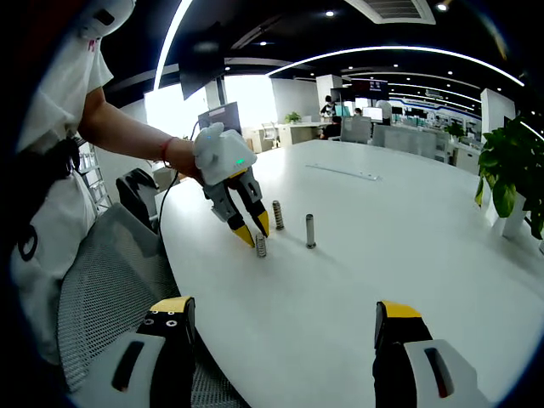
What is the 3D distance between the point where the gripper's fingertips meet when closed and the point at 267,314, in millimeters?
92

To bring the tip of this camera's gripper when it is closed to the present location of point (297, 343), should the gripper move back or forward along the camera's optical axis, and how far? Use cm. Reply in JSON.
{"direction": "forward", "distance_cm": 3.3}

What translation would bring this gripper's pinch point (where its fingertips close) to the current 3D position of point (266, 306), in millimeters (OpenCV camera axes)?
(-21, 50, 81)

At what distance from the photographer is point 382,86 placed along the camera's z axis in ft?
6.224

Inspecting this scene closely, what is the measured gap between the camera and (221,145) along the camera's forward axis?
0.197 metres

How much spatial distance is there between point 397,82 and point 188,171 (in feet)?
22.289

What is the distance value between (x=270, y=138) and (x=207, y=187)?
445.2 centimetres

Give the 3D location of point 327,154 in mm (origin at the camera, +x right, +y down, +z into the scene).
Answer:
(232, -307, 830)

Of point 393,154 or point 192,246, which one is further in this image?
point 393,154

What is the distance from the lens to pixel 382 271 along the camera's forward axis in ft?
0.725

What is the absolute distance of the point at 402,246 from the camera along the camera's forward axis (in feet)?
0.825

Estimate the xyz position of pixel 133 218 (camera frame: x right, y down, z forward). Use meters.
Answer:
(-0.344, 0.005, 0.322)

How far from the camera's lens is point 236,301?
0.216 metres

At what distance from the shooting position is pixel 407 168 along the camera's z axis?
578mm

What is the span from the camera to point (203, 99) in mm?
3419

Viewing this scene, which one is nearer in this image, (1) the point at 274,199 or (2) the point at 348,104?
(1) the point at 274,199

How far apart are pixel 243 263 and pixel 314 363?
18.5 cm

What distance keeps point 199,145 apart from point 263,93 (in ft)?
17.562

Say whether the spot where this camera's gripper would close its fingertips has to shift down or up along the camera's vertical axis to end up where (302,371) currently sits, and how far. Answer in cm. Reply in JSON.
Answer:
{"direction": "down", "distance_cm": 9.2}

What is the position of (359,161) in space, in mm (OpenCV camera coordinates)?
(338, -237, 691)

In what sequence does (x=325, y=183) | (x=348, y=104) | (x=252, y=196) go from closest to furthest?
(x=252, y=196) → (x=325, y=183) → (x=348, y=104)

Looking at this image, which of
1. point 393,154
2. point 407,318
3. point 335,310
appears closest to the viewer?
point 407,318

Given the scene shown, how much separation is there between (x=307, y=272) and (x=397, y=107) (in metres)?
6.302

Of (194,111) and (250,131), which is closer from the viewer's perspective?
(194,111)

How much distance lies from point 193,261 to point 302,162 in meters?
0.594

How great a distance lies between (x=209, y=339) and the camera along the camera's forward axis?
0.166 meters

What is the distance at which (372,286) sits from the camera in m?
0.205
